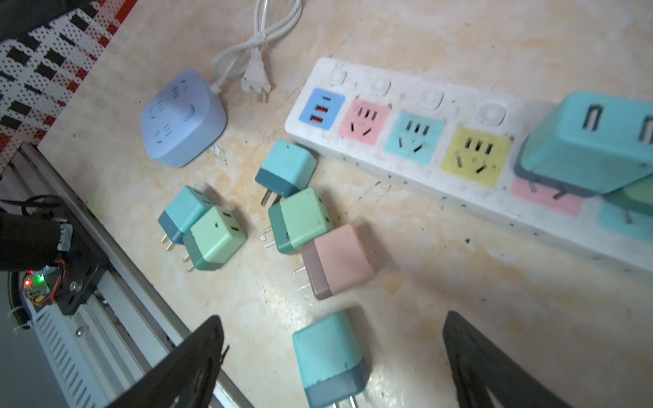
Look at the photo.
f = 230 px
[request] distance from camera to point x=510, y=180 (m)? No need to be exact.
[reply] 0.15
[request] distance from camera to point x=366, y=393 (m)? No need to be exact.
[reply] 0.16
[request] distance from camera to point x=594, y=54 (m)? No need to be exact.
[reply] 0.18
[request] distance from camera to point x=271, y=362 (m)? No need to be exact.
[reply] 0.19
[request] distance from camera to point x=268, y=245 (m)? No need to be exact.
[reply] 0.22
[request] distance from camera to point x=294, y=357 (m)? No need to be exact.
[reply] 0.19
